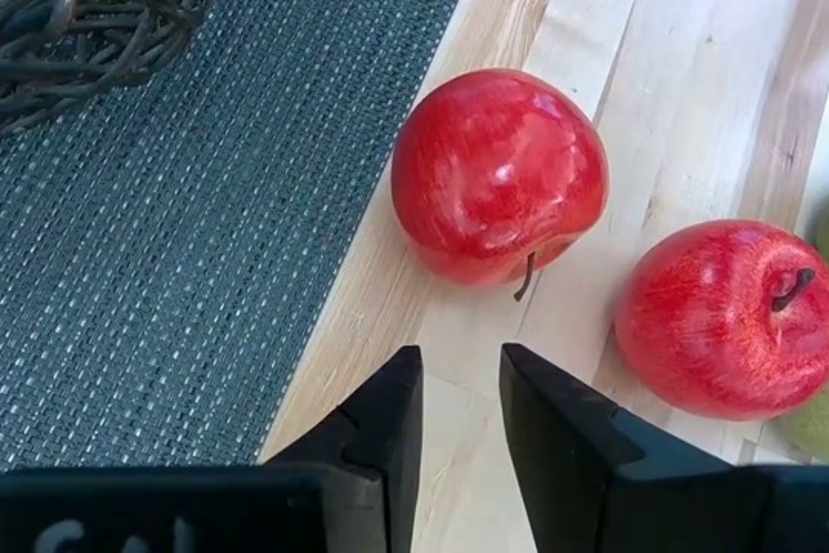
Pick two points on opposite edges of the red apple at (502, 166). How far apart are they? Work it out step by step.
True span ≈ 7.9 cm
Endpoints: (417, 254), (569, 99)
Span in the image = √((569 − 417)² + (254 − 99)²) = 217 px
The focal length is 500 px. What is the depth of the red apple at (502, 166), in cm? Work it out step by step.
Depth = focal length × true span ÷ span in the image = 500 × 7.9 ÷ 217 = 18.2 cm
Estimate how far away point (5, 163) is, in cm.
19.0
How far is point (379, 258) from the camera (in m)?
0.22
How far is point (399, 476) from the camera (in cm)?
6.8
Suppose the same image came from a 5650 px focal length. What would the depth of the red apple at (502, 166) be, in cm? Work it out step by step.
Depth = focal length × true span ÷ span in the image = 5650 × 7.9 ÷ 217 = 205.7 cm
